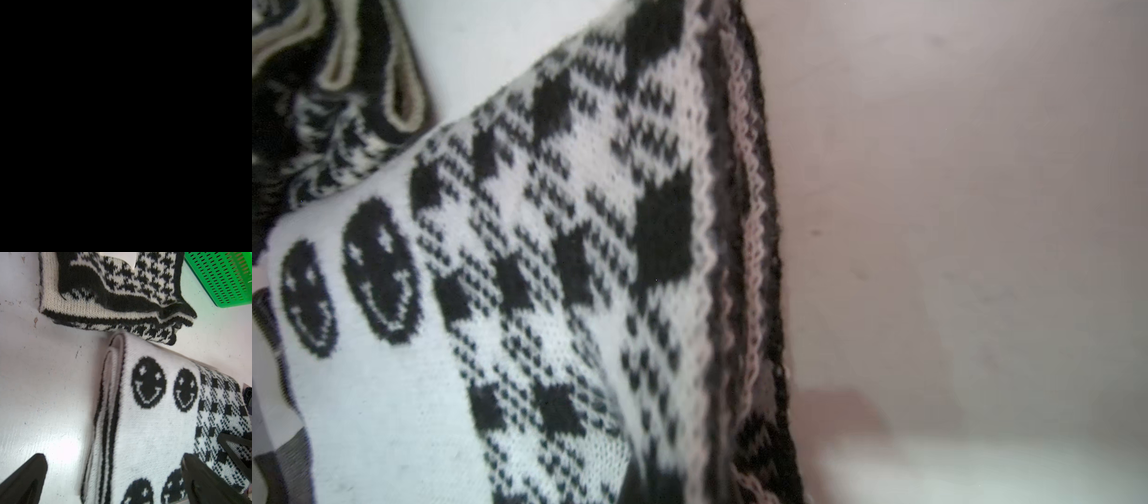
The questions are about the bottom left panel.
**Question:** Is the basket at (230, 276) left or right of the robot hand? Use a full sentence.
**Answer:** Relative to the gripper, the basket at (230, 276) is on the right.

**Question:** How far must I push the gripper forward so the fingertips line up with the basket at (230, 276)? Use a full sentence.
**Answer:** Ignoring sideways offset, the basket at (230, 276) is ahead of the fingertips along the tool axis by 10.3 in.

